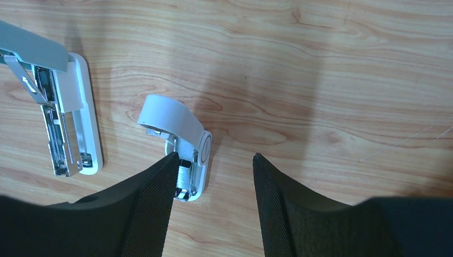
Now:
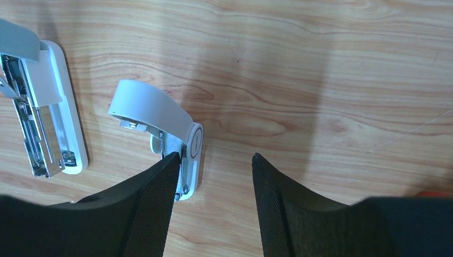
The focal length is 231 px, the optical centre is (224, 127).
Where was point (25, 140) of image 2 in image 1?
[49, 142]
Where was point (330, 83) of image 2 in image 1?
[326, 99]
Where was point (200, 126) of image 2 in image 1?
[209, 134]
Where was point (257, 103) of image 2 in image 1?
[261, 115]
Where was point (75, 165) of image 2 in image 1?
[91, 166]
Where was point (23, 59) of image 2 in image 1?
[54, 70]
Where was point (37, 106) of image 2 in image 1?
[62, 112]
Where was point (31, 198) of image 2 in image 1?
[45, 196]
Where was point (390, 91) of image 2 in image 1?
[379, 108]
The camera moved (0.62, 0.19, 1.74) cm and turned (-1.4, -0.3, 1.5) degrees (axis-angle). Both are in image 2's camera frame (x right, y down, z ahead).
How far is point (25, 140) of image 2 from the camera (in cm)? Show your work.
In image 1: (49, 142)
Lens distortion: small
Corrected for the turn = (49, 142) rotated by (1.4, 0.3, -1.5) degrees = (52, 141)
Disparity in x = 52 - 25 = 27 px
Pixels from centre = 52 - 224 = -172 px
Depth = (focal length · move right - pixels from centre · move ahead) / disparity = (231 · 0.62 - (-172) · 1.74) / 27 = (143.22 - (-299.28)) / 27 = 442.5 / 27 = 16.4 cm
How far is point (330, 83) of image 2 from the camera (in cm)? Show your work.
In image 1: (326, 99)
Lens distortion: small
Corrected for the turn = (326, 99) rotated by (1.4, 0.3, -1.5) degrees = (327, 90)
Disparity in y = 90 - 83 = 7 px, too small to triangulate
Depth ≈ 13.3 cm
